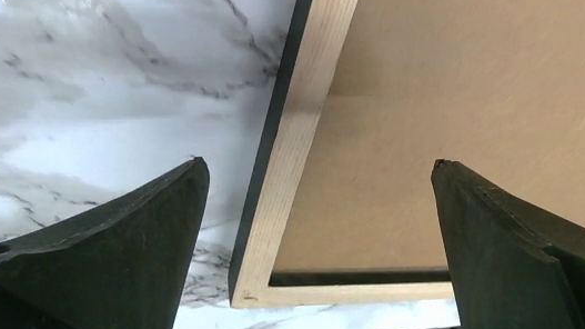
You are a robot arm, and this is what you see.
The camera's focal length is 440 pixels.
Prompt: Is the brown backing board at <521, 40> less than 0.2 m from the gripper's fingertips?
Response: yes

